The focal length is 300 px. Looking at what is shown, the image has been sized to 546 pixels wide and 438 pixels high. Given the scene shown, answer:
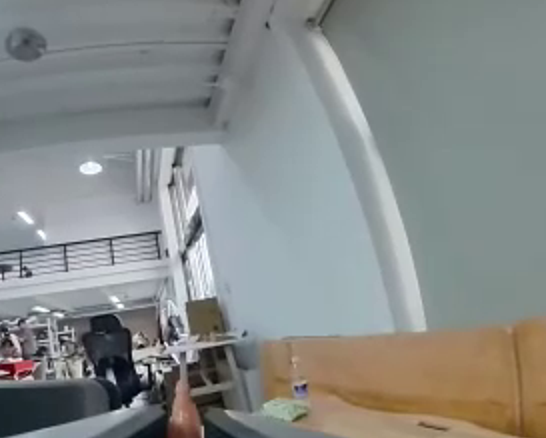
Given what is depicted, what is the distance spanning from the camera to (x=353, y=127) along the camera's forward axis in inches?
57.39

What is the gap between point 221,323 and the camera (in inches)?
123.38

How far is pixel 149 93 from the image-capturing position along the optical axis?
7.514 feet

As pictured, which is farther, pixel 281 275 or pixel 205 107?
pixel 205 107

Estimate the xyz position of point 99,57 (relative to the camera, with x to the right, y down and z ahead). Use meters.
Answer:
(-1.116, -1.163, 1.761)

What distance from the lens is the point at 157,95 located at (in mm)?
2345

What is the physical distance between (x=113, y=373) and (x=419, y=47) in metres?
3.324

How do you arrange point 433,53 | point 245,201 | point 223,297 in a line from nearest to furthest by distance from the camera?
point 433,53 → point 245,201 → point 223,297

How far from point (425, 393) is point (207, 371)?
2266 mm

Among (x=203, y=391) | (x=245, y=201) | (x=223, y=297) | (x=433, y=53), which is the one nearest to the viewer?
(x=433, y=53)

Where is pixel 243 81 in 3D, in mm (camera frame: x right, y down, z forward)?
(-193, -1047, 2245)

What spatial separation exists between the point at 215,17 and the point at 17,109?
1.647m

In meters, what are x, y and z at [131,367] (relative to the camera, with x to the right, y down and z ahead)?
(-1.352, 1.453, 2.504)

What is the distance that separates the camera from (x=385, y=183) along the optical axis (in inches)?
53.40

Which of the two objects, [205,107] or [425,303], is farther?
[205,107]

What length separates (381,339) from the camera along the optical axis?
3.717 feet

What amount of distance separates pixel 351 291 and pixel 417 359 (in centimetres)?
43.7

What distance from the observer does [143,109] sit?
7.880 ft

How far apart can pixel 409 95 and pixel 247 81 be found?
4.277ft

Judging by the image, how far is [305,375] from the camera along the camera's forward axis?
162.4cm

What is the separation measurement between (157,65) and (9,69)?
3.450 ft

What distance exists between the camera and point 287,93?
171.8cm

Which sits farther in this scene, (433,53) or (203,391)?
(203,391)
